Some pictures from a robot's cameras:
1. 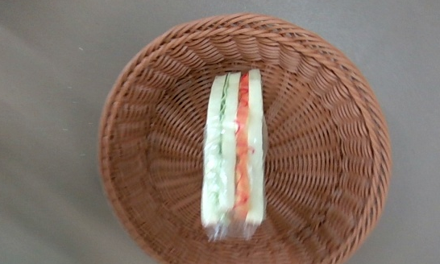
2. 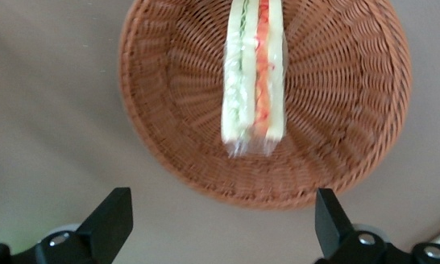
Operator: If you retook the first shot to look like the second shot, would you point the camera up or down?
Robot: Down.
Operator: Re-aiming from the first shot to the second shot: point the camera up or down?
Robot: Down.
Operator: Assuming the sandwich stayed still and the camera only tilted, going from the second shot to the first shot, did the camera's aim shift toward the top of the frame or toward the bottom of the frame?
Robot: Toward the top of the frame.
